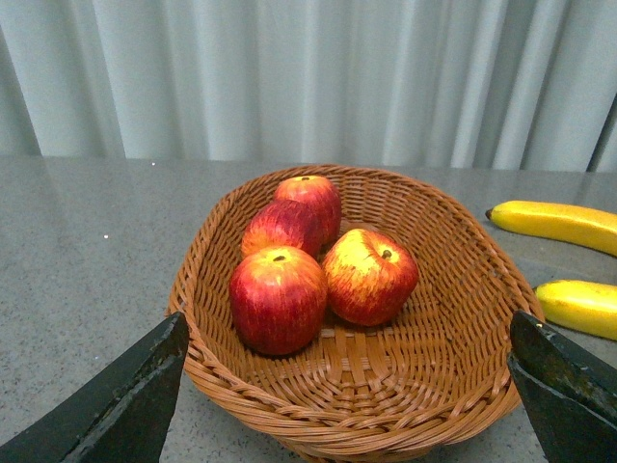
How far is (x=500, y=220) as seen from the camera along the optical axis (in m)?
0.449

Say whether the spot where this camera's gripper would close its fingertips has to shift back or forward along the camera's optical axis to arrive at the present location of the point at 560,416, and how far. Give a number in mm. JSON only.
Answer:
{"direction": "back", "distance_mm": 21}

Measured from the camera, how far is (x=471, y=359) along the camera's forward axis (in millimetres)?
247

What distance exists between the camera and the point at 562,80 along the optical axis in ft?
1.970

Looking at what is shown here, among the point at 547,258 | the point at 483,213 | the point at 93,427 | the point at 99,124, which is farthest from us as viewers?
the point at 99,124

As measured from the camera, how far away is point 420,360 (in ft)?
0.860

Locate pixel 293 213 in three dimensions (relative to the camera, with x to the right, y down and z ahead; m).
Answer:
(-0.012, -0.019, 0.311)

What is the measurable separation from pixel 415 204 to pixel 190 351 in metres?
0.278

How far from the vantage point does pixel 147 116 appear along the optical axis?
25.06 inches

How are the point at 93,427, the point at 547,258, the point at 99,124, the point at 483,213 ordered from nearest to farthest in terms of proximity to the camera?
the point at 93,427 → the point at 547,258 → the point at 483,213 → the point at 99,124

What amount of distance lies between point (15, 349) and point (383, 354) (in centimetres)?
26.7

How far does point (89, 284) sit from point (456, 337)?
0.318 metres

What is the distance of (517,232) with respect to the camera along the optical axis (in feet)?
1.480

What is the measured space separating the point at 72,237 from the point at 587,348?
0.501m

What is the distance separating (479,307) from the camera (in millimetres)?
272

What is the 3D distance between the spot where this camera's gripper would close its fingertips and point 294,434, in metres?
0.079

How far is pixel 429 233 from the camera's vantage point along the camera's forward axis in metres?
0.369

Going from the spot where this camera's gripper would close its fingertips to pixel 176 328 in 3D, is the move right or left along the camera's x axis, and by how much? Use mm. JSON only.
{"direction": "left", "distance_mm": 40}

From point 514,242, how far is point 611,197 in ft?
0.824

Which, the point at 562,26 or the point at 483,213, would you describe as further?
the point at 562,26

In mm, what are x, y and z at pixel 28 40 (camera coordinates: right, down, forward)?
(-421, -295, 574)

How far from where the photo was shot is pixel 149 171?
24.20 inches

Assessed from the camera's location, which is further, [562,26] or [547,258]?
[562,26]

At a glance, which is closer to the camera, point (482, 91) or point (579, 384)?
point (579, 384)

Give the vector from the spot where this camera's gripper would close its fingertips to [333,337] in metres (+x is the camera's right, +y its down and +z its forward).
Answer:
(0.009, 0.052, 0.180)

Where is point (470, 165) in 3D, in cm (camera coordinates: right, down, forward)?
(28.1, -12.4, 66.2)

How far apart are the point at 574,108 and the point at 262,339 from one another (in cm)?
64.0
